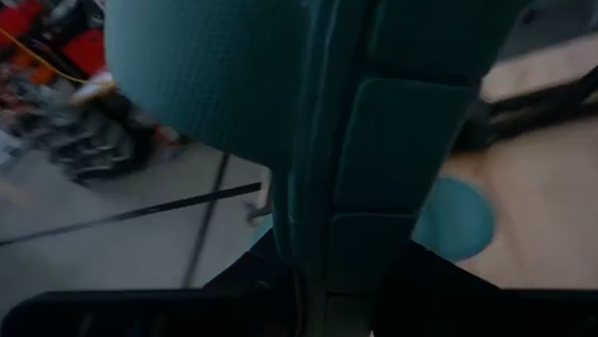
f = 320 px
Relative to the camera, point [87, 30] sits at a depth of 8 ft.
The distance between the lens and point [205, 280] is 6 ft.
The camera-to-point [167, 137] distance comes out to 9 ft.
